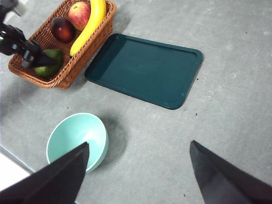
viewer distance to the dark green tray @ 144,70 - 46.4cm
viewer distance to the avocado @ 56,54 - 50.9cm
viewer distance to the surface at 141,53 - 49.2cm
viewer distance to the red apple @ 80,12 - 51.6cm
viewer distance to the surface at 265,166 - 31.7cm
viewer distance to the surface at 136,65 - 47.7cm
